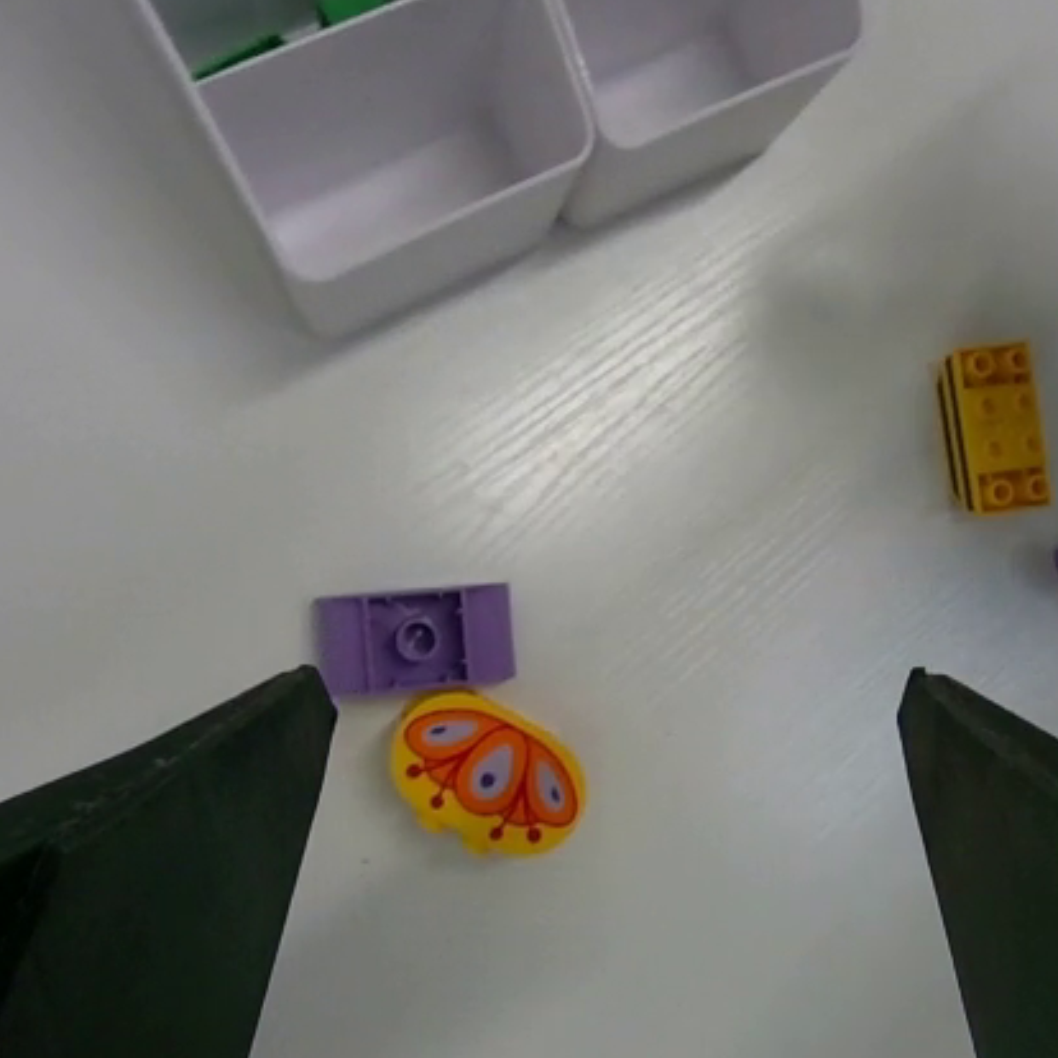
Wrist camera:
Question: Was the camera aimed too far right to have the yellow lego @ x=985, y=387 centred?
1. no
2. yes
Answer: 1

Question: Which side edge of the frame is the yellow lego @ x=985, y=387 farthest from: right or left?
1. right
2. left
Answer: 2

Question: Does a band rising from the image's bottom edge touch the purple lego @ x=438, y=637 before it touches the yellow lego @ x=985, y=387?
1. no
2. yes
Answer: 2

